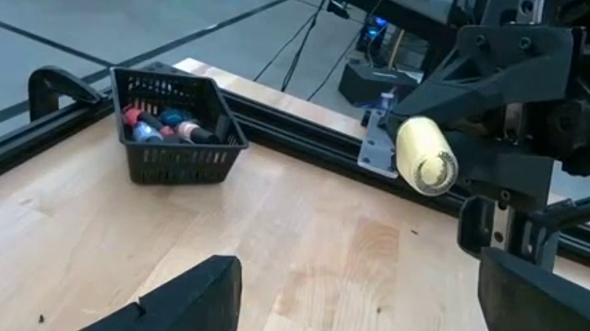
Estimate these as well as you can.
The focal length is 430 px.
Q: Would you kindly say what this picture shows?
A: The picture shows a wooden tabletop with a black basket of small colourful items, a pale yellow cylindrical object at the right, and dark robot hardware around it.
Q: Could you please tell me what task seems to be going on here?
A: A robot seems to be handling small colourful items kept in a basket on a wooden table.
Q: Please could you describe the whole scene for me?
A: A light wooden table edged with black rails holds a black plastic basket containing small red, blue and dark items. Black robotic parts fill the right side, with a pale yellow cylindrical object in front of them, and two dark gripper fingers reach in from the bottom. Beyond the table there is a grey floor with dark lines and some cables.
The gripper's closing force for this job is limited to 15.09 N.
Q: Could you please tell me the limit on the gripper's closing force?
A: The gripper's closing force is limited to 15.09 N.
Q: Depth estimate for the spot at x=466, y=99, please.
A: 17.7 cm
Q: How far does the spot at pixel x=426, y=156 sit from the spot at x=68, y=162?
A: 36.3 cm
